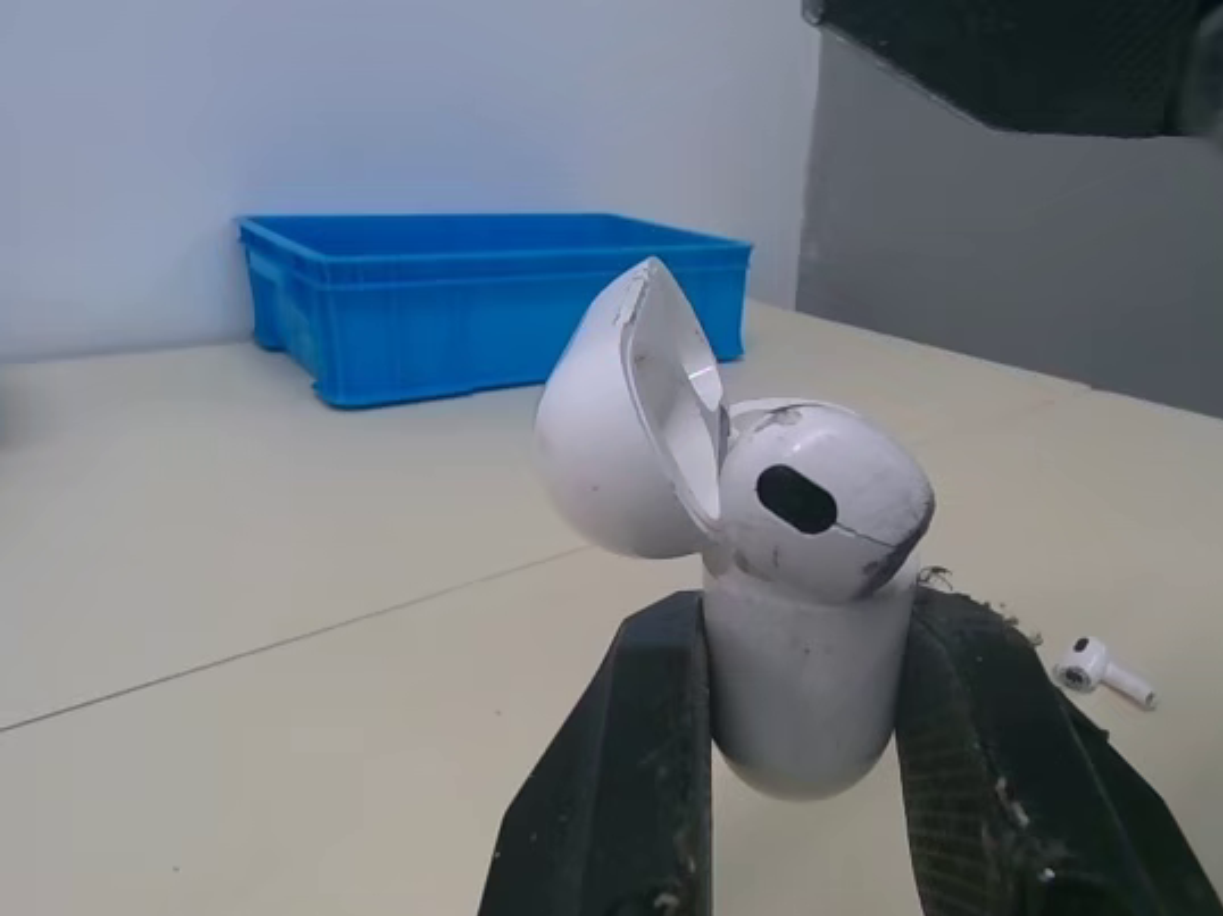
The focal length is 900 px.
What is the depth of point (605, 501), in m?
0.077
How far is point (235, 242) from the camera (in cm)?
57.4
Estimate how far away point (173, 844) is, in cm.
20.2
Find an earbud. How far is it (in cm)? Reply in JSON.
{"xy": [1083, 669], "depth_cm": 27.2}
